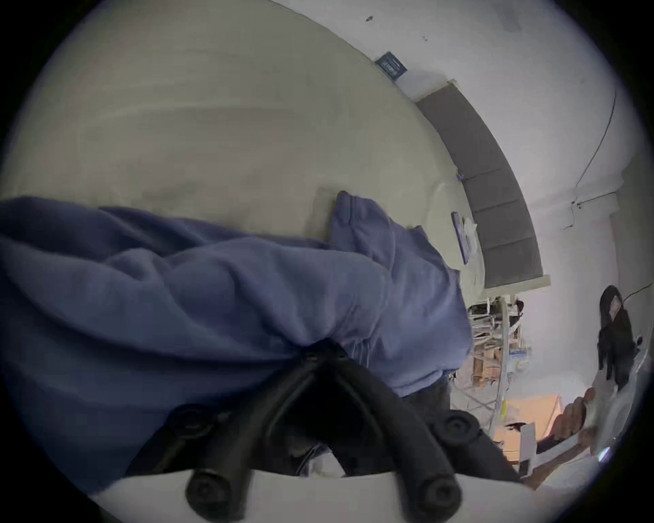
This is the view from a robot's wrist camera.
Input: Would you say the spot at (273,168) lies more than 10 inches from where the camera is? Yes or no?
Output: No.
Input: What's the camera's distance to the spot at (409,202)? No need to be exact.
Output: The depth is 0.26 meters.
